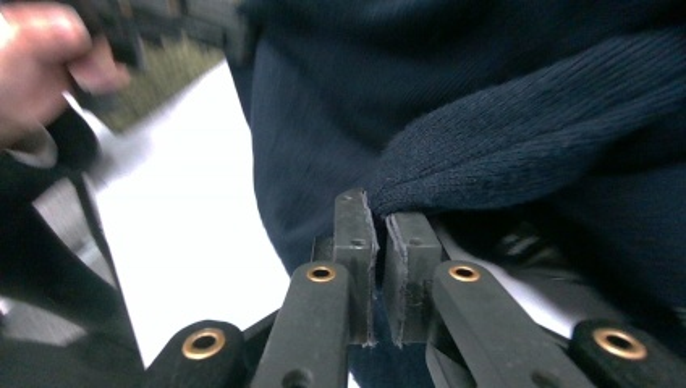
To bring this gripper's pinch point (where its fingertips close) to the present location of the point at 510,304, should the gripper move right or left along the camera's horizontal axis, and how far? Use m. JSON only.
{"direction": "right", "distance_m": 0.020}

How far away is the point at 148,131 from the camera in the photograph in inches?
12.43

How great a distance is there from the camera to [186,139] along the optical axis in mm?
288

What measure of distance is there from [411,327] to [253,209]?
0.161 metres

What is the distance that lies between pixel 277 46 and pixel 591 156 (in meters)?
0.147

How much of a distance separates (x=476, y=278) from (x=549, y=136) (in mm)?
39

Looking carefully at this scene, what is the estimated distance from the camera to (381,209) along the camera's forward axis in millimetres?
100

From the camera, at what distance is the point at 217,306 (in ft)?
0.620

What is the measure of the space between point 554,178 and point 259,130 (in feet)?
0.444

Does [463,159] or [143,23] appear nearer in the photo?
[463,159]

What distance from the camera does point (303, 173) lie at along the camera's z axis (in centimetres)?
15.6

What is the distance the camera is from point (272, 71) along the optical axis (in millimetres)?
178

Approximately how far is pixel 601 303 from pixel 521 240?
1.56 inches

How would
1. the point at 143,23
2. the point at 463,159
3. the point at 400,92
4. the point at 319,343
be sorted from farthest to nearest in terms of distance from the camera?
the point at 143,23 > the point at 400,92 > the point at 463,159 > the point at 319,343

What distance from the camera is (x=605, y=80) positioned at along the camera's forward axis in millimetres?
79

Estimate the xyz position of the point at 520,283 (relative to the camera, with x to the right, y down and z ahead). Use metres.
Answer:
(0.072, 0.037, 0.143)

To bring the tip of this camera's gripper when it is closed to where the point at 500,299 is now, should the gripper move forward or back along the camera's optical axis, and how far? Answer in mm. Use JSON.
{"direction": "back", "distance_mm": 52}

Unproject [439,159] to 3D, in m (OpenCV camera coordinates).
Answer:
(0.025, -0.009, 0.092)

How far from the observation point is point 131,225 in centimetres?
24.9

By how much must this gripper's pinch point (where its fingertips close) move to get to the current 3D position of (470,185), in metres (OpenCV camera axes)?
(0.023, -0.009, -0.025)

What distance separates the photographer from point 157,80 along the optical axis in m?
0.318

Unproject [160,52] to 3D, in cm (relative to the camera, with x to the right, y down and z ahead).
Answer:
(-15.9, -12.4, 30.7)

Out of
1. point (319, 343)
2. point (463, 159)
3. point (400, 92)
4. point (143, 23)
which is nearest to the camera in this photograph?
point (319, 343)

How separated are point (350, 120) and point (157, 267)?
0.156m

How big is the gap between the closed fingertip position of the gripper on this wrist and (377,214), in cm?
1.2

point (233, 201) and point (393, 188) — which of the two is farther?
point (233, 201)

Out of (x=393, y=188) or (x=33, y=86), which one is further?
(x=33, y=86)
